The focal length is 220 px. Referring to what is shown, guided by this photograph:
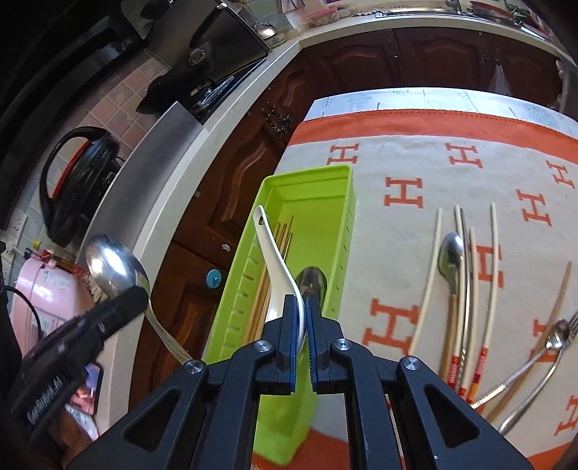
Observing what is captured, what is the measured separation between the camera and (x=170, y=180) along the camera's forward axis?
0.329 meters

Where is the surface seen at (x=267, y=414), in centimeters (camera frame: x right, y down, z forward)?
(-3.4, 17.6, 18.5)

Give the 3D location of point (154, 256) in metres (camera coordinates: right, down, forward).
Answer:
(-0.216, 0.013, 0.280)

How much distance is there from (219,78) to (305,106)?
34.1cm

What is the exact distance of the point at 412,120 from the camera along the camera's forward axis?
0.895ft

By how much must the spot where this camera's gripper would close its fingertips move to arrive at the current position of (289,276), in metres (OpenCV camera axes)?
(-0.007, -0.018, 0.011)

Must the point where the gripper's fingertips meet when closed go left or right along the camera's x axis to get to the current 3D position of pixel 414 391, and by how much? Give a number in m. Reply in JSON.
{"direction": "right", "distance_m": 0.035}

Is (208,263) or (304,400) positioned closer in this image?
(304,400)

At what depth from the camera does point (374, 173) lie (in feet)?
0.859

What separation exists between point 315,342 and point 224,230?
388 mm

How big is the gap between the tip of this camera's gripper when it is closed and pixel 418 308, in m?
0.118

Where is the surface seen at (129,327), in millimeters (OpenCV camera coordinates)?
(-250, 116, 239)

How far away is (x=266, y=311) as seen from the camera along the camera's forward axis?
0.239 m

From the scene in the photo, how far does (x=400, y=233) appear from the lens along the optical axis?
0.214m

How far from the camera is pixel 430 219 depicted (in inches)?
8.03

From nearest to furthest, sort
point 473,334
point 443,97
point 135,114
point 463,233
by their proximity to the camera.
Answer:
point 473,334
point 463,233
point 443,97
point 135,114

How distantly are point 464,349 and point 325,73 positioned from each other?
955mm

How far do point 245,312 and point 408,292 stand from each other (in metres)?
0.175

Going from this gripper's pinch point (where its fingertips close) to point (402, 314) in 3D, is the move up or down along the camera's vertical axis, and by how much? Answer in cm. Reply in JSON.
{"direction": "down", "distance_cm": 2.4}

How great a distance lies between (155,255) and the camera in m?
0.282

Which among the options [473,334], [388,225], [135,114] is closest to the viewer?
[473,334]

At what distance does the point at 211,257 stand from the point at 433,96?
0.528 metres

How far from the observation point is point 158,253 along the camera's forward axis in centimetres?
28.5

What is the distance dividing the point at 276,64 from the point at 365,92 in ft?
0.980

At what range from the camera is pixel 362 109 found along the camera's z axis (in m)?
0.343

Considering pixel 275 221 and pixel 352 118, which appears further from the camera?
pixel 352 118
